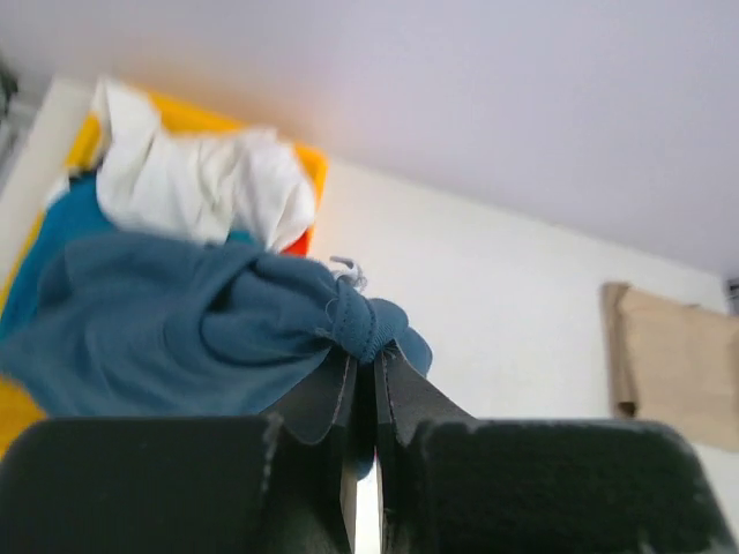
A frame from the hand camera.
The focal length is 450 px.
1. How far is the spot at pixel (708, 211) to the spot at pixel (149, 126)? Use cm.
73.8 cm
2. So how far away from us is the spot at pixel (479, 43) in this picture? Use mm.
408 mm
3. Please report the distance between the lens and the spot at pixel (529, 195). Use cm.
64.3 cm
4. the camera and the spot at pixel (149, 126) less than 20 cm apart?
No
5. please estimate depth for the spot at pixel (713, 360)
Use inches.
27.6 in
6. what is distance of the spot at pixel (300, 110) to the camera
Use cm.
51.9 cm
